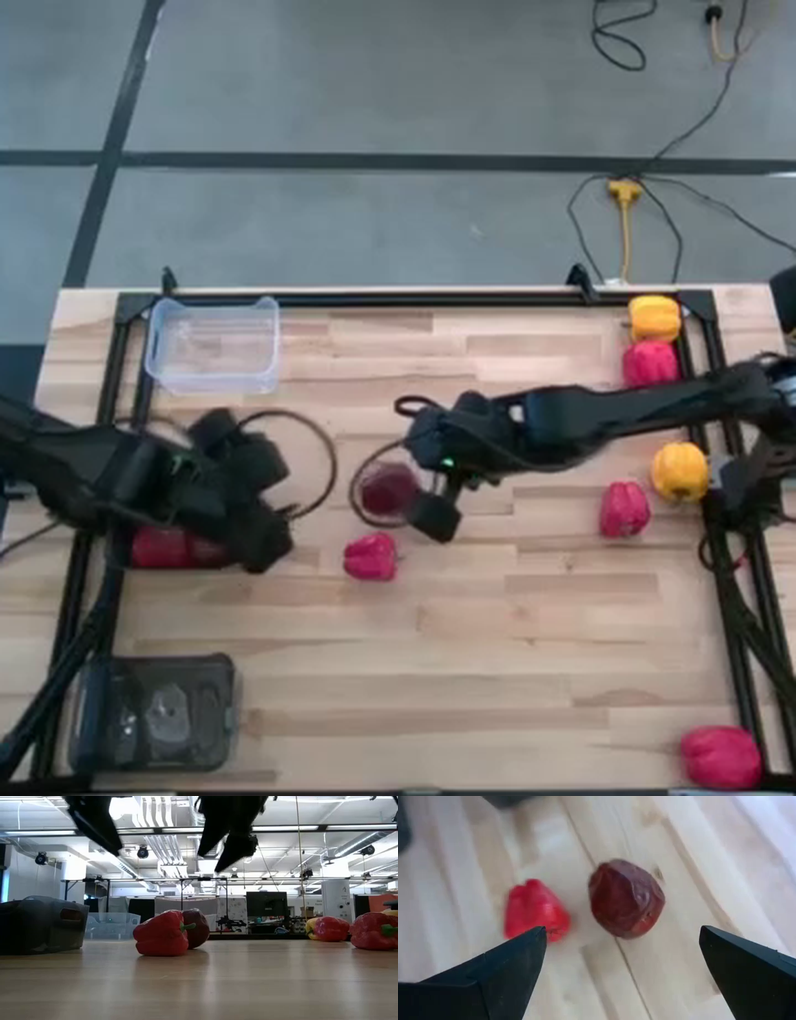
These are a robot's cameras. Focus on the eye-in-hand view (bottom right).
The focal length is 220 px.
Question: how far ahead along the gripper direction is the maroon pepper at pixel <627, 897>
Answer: It's 90 mm.

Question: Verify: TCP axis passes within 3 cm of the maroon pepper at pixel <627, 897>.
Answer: Yep.

